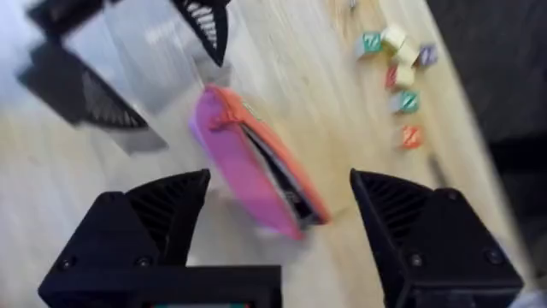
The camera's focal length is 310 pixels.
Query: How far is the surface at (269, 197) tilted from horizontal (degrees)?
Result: 52
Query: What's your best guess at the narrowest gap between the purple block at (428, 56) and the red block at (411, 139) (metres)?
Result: 0.102
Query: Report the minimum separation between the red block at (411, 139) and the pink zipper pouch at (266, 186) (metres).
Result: 0.171
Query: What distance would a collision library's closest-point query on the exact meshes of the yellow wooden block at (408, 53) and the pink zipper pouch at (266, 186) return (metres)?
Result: 0.263
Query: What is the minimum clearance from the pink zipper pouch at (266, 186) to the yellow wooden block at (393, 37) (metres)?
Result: 0.266
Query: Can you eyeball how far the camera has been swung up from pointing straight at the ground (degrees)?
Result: 14
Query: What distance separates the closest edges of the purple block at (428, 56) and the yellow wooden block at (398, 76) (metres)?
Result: 0.020
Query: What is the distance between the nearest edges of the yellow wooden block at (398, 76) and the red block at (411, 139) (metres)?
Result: 0.061
